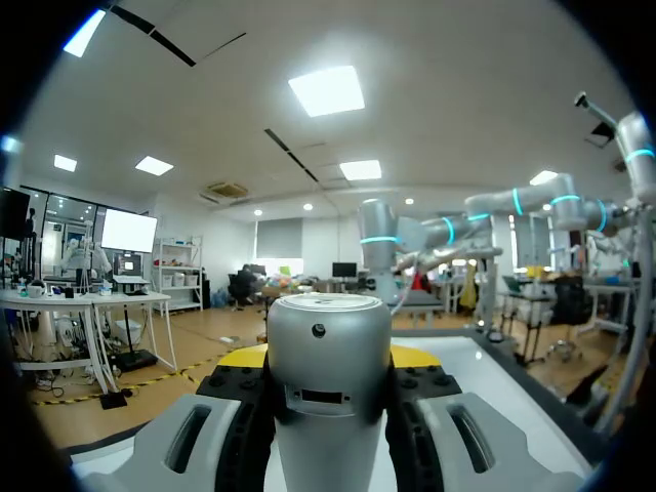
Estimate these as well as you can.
Question: Camera-to-pixel (253, 302) range? In meters, please.
Answer: Roughly 5.12 meters.

Question: Is pixel (383, 172) or pixel (182, 355) the nearer one?
Answer: Pretty sure it's pixel (182, 355).

Question: Need depth of the probe seen at (328, 400) from the camera. In meters, please.
Answer: The probe seen at (328, 400) sits about 0.07 meters away.

Question: Which of pixel (379, 107) or pixel (342, 239) is the shorter distance from the camera?
Answer: Pixel (379, 107), by the look of it.

Question: If I'm looking through this camera, how far away is pixel (281, 101)? In meters, please.
Answer: 1.75 meters or so.

